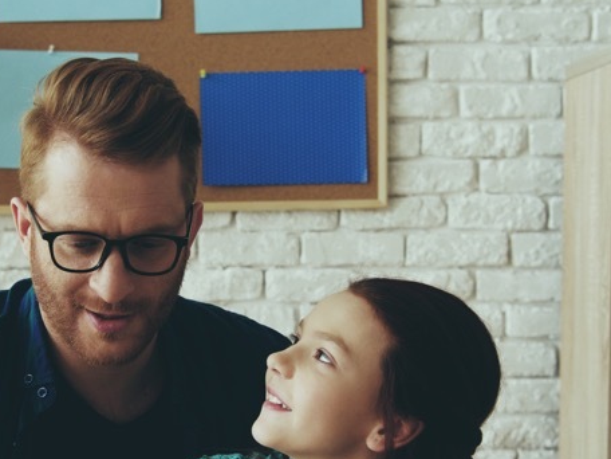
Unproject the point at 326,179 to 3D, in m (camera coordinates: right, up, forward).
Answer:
(0.05, 0.12, 2.92)

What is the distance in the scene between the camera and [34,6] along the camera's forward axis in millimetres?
2866

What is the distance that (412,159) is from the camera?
9.67 ft

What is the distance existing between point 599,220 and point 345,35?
0.74 meters

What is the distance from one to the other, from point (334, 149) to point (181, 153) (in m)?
1.33

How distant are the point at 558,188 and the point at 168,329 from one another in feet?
4.71

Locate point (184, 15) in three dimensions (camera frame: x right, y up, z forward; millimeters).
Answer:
(-284, 497, 2910)

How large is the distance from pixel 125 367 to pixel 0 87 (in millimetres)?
1328

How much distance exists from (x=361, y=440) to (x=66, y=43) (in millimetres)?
1744

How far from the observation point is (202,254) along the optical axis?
2.90 metres

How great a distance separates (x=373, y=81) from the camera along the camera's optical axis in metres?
2.94

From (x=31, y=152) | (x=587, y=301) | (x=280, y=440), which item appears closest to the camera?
(x=280, y=440)

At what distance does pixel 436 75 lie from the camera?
2951 millimetres

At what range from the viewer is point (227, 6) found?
292 cm

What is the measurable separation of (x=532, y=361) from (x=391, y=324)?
1589 mm

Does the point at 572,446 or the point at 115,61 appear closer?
the point at 115,61

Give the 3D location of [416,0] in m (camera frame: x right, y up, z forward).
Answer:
(0.25, 0.53, 2.95)

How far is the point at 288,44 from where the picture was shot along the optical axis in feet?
9.61

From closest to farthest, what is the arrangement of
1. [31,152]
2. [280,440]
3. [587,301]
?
[280,440]
[31,152]
[587,301]

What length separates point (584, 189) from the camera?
272 cm

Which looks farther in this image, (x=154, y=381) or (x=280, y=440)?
(x=154, y=381)

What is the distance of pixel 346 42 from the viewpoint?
294 centimetres
